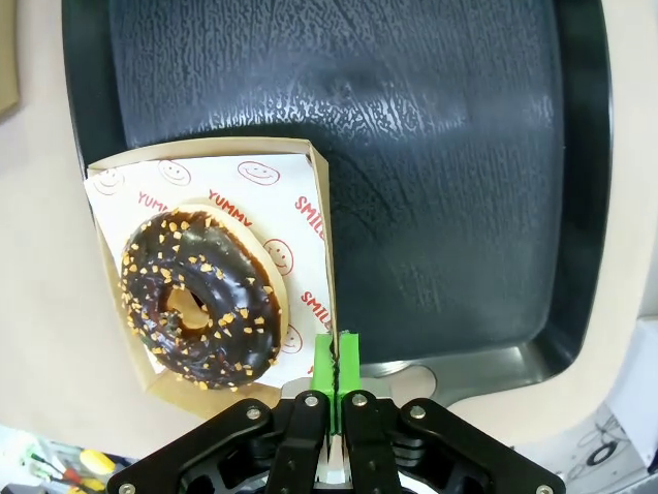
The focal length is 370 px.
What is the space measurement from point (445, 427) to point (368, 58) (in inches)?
6.52

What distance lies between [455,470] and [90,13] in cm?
26.1

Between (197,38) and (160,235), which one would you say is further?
(197,38)

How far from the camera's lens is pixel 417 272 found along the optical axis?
0.214 metres

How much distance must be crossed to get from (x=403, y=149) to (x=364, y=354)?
0.131 metres

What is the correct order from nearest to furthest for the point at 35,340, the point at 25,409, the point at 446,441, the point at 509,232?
the point at 446,441 < the point at 509,232 < the point at 35,340 < the point at 25,409

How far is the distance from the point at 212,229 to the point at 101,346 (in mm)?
193

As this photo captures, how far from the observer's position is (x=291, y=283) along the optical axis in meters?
0.157

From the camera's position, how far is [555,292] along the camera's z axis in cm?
21.6

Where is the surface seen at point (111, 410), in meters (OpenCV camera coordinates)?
(-0.202, 0.150, 0.281)

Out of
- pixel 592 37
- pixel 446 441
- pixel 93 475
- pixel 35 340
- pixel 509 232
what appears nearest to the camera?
pixel 446 441

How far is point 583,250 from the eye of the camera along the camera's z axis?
189mm

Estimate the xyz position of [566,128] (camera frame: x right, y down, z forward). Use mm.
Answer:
(137, -69, 179)

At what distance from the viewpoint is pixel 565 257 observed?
203 mm

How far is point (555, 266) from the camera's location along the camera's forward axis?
21.1 centimetres

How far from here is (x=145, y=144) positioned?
18.8 cm

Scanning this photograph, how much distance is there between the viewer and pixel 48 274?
230 millimetres

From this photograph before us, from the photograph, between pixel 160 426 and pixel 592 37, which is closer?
pixel 592 37

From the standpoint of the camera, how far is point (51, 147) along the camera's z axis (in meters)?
0.195

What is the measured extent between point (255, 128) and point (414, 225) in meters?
0.100

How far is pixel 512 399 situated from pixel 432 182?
0.630 ft

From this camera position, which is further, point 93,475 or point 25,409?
point 93,475

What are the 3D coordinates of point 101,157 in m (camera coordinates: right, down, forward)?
(-0.126, -0.050, 0.177)
